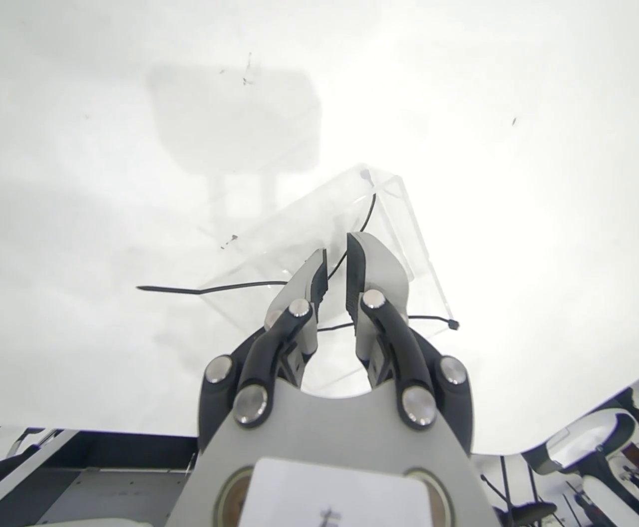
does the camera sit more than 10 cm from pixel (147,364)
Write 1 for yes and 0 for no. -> 1
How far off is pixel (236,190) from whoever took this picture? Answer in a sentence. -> It's roughly 11.5 cm from the lens.
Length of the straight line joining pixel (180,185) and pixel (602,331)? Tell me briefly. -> Just about 38.3 cm.
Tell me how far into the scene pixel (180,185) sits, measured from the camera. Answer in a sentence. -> It's about 11.0 cm away.
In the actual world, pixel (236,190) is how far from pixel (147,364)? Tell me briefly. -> Best guess: 14.6 cm.
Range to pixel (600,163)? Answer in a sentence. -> The camera is 13.9 cm from pixel (600,163).
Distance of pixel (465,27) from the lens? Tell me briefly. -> 9.9 cm or so.
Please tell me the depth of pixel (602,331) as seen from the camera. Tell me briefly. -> Looks like 22.5 cm.
